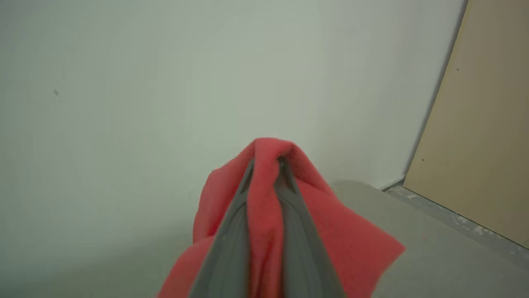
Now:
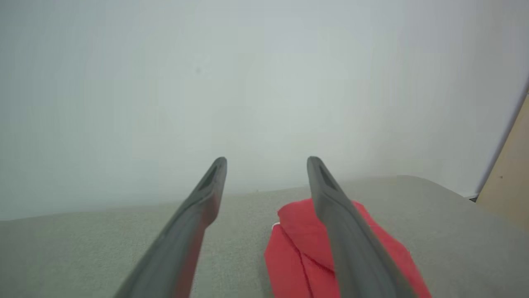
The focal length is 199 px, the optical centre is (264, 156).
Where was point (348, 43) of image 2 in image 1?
[263, 61]
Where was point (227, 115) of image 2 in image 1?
[116, 161]
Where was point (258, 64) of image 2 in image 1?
[150, 93]
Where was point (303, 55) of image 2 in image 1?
[212, 77]
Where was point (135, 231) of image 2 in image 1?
out of view
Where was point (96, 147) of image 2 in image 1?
out of view
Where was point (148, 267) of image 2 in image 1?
on the gripper
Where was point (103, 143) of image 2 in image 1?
out of view
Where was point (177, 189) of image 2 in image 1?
[61, 267]
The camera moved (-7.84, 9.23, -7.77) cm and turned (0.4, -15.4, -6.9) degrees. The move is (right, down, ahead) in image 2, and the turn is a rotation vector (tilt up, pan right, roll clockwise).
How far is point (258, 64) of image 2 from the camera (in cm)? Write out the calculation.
Match in image 1: (150, 93)
Lens distortion: small
Corrected for the turn = (150, 93) rotated by (-0.4, 15.4, 6.9) degrees = (220, 92)
Shift in x = 220 - 258 = -38 px
Pixels from centre = 220 - 264 = -44 px
Depth = (focal length * move right - pixels from centre * move ahead) / shift = (199 * (-7.84) - (-44) * (-7.77)) / (-38) = (-1560.16 - 341.88) / (-38) = -1902.04 / (-38) = 50.1 cm
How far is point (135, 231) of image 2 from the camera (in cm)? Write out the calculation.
Match in image 1: out of view, so can't triangulate
Estimated depth: about 29.7 cm
